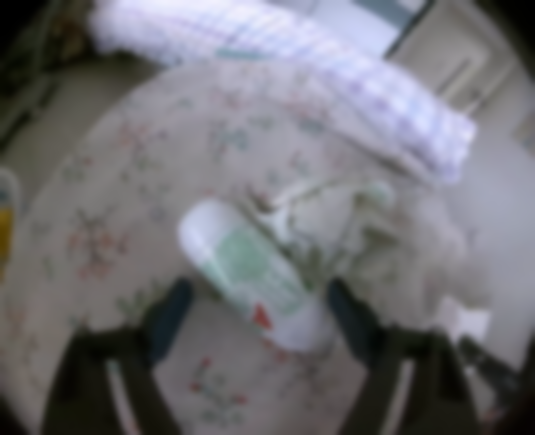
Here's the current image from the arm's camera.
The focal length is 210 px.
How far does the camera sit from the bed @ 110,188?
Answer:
10.7 centimeters
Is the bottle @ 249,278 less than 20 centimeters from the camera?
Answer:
yes
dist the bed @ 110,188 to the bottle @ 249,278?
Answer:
10.7 centimeters
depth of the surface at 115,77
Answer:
36.9 centimeters
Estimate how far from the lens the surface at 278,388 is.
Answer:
9.1 centimeters
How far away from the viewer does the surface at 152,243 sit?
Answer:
10.3 centimeters
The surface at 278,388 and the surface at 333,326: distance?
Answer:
5.0 centimeters
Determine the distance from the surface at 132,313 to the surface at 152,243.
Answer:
4.1 centimeters
